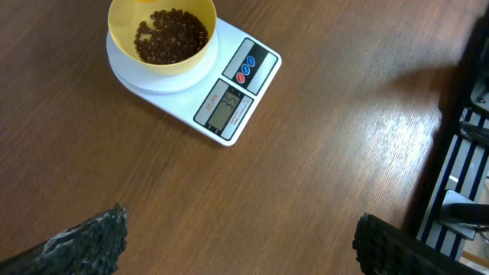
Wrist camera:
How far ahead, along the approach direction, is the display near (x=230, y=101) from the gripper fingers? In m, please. Approx. 0.247 m.
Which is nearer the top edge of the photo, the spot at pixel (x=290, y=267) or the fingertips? The fingertips are closer to the top edge than the spot at pixel (x=290, y=267).
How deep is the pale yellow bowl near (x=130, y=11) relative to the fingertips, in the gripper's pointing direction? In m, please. About 0.264 m.
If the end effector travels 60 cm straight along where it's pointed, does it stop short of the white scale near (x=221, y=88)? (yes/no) no
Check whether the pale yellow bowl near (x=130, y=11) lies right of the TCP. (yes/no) no
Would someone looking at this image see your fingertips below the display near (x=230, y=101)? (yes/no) Yes.
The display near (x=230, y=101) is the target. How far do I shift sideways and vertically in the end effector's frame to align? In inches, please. Go 0.8 in left and 1.2 in down.
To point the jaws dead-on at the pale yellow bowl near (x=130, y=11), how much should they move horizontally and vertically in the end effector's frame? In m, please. Shift 0.139 m left and 0.078 m up.
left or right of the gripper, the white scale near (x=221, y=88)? Left!
